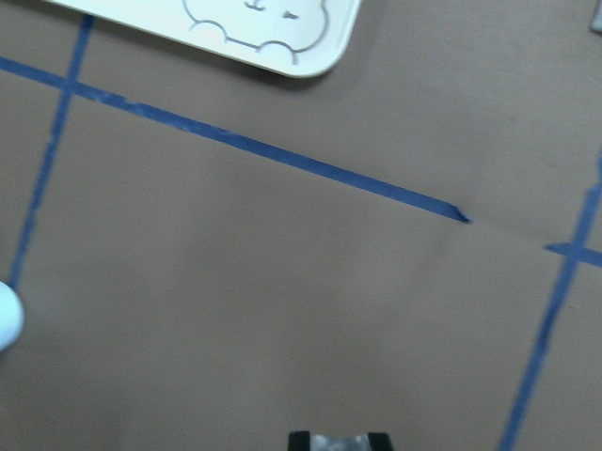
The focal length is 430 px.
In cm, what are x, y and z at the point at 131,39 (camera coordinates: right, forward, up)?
(-13.2, 33.6, 14.3)

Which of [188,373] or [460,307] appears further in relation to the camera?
[188,373]

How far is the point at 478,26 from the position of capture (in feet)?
1.011

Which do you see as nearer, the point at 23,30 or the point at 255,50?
the point at 255,50

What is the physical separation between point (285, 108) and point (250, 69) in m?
0.040

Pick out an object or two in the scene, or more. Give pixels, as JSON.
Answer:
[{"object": "ice chunk", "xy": [332, 443]}]

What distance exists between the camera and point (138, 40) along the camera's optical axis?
336 millimetres

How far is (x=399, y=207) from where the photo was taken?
31.6cm

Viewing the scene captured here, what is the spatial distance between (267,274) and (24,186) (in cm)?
20.9

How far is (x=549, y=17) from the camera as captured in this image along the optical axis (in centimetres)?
30.3

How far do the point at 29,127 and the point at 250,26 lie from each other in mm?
194

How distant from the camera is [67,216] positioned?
344mm

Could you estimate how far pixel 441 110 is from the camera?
31.2 centimetres

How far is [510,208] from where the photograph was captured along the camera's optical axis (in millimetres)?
307

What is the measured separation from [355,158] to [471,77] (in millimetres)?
100

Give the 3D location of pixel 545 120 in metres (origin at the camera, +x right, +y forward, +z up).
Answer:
(0.170, 0.304, 0.072)

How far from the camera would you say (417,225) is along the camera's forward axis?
0.314 m
